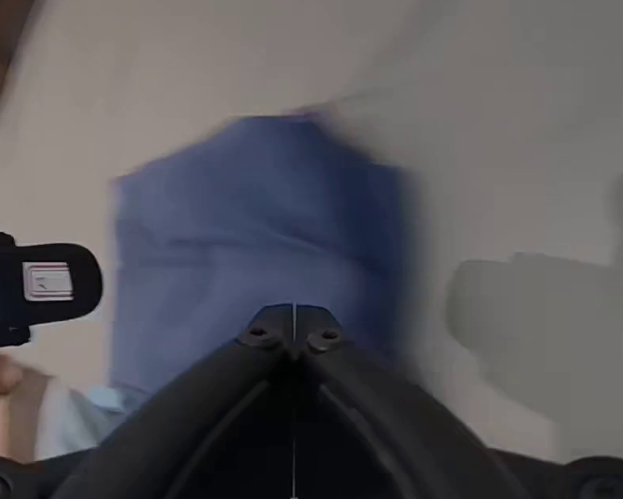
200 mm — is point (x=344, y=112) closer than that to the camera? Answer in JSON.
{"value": false}
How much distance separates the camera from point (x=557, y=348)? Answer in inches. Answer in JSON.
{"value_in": 7.0}
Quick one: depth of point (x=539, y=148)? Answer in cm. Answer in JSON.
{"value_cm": 19.6}
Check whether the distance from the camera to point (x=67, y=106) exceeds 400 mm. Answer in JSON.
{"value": true}
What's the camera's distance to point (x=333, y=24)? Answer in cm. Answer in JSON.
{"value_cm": 29.4}
